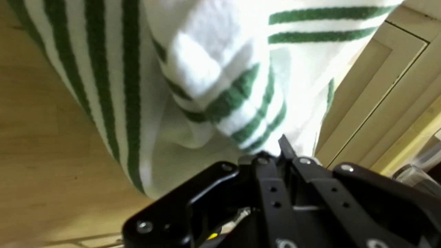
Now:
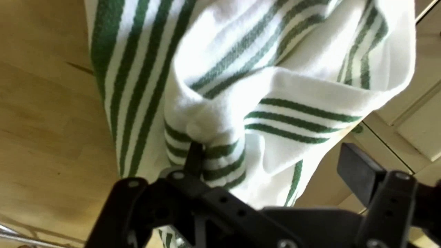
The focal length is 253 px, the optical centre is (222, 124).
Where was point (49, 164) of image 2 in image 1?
[60, 172]
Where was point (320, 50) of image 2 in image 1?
out of view
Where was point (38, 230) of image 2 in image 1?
[81, 240]
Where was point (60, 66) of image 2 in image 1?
[7, 37]
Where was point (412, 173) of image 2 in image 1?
[427, 44]
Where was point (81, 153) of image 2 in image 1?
[92, 146]
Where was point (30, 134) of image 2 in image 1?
[17, 146]
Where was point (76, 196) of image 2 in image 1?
[107, 193]
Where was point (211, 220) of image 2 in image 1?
on the gripper
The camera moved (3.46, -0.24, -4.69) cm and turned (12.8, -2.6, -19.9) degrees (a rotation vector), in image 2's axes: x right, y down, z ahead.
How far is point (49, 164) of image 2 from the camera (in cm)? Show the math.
Same point in image 1: (60, 172)
Lens distortion: small
With the camera's turn undone = (60, 172) rotated by (-12.8, 2.6, 19.9) degrees = (53, 172)
Parallax in y = 172 − 164 = 8 px, too small to triangulate
Depth by eye ≈ 22.2 cm
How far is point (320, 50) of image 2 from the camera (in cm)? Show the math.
Same point in image 1: out of view, so can't triangulate
Depth by eye ≈ 15.7 cm
